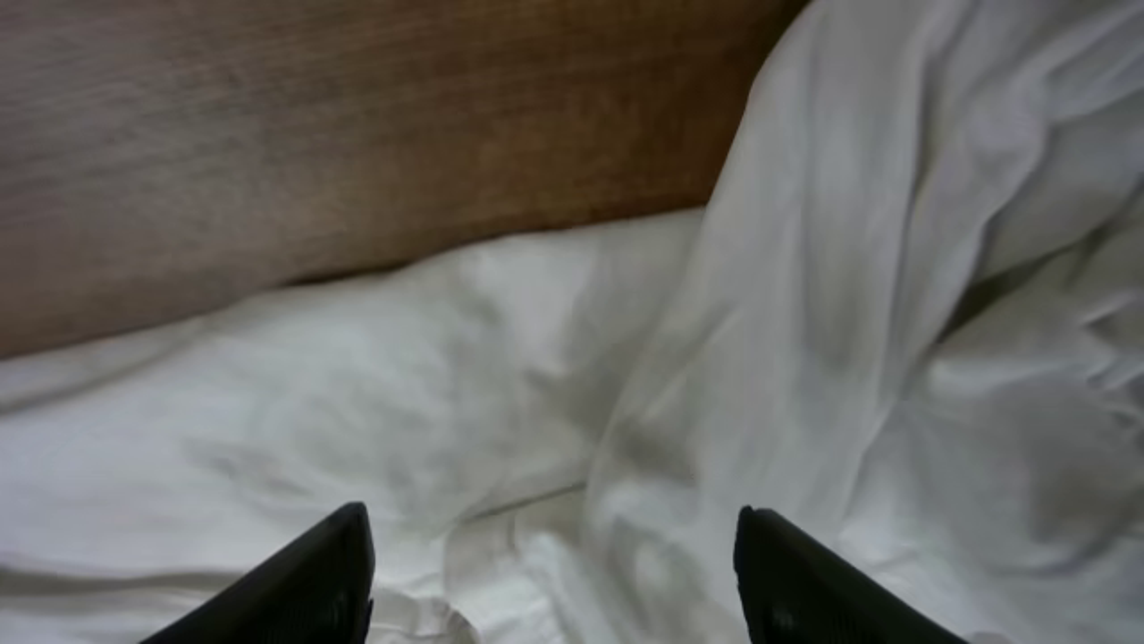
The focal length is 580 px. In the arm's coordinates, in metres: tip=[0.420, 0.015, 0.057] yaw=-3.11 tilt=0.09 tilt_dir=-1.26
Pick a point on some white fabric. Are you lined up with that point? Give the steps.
White fabric: at (578, 387)
Where the gripper would land: (573, 369)
Offset right in the picture ≈ 0.001 m
Offset up in the picture ≈ -0.006 m
Picture right, in the arm's axes = (cos(yaw), sin(yaw)) = (cos(-3.11), sin(-3.11)) = (-1.000, -0.032)
Picture up, in the arm's axes = (-sin(yaw), cos(yaw)) = (0.032, -1.000)
Move = offset right * picture right + offset up * picture up = 0.001 * (-1.000, -0.032) + (-0.006) * (0.032, -1.000) = (-0.001, 0.006) m
New position = tip + move = (0.420, 0.015) + (-0.001, 0.006) = (0.419, 0.021) m
Length of the move = sqrt((-0.001)^2 + 0.006^2) = 0.006 m
Lined up (within 0.02 m)? 0.006 < 0.02, so yes
